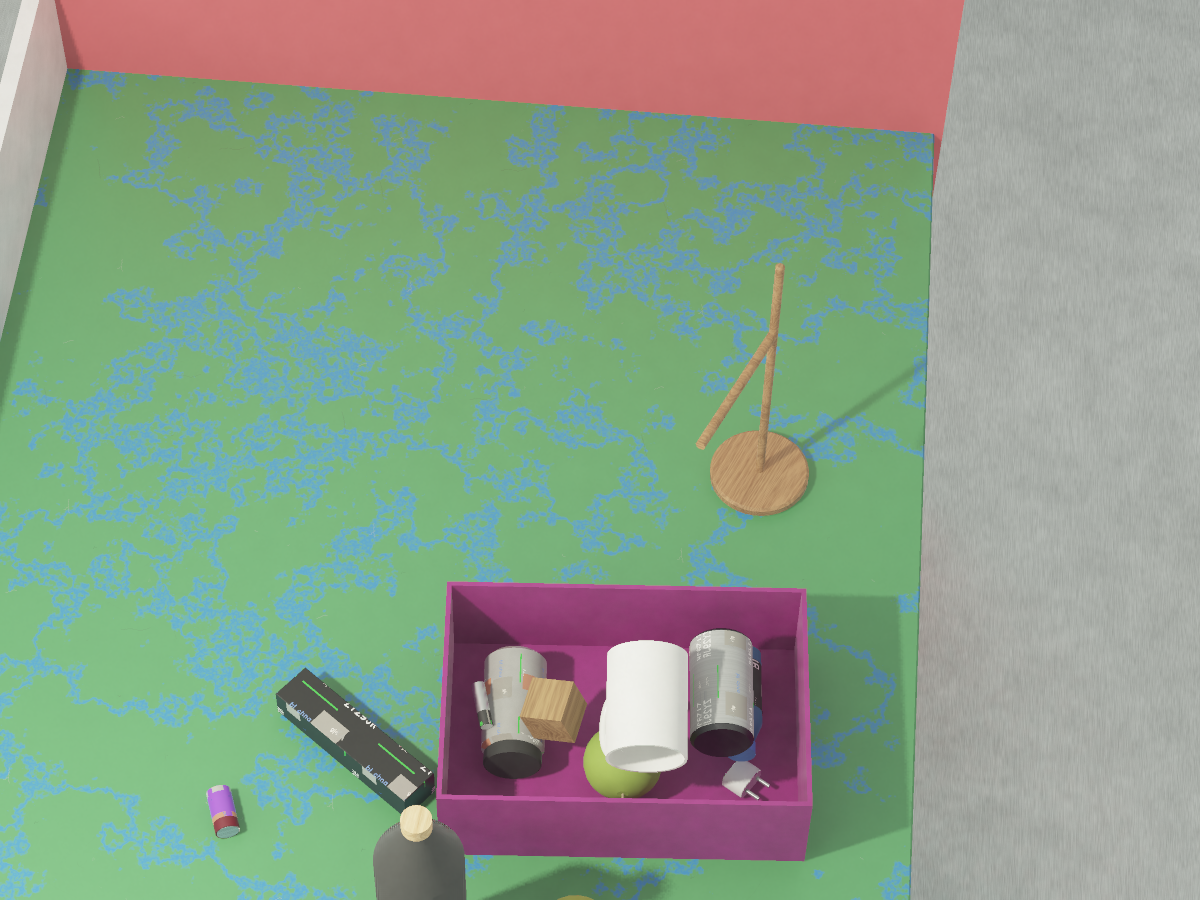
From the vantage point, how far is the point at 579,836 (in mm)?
3193

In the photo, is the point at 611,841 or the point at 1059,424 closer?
the point at 611,841

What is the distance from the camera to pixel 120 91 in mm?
3823

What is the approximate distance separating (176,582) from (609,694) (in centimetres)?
55.2

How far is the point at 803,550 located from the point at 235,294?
0.743 m

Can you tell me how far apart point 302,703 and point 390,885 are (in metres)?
0.389

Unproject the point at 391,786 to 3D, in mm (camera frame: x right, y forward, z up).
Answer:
(-217, 3231, -350)

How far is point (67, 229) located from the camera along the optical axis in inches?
145.56

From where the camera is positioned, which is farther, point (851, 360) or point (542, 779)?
point (851, 360)

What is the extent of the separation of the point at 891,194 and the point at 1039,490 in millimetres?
782

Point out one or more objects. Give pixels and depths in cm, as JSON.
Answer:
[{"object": "jar", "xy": [506, 706], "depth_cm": 325.3}, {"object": "battery", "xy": [223, 811], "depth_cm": 322.5}]

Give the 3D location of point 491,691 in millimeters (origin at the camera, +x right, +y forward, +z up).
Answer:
(-114, 3273, -255)

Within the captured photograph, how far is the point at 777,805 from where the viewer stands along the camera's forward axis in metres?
3.133

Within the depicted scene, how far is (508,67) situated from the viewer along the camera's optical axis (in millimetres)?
3772

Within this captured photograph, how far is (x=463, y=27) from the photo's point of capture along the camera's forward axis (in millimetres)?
3720

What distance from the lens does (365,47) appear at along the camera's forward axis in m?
3.764

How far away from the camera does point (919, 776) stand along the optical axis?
411.9 cm

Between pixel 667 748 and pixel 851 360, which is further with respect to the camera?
pixel 851 360
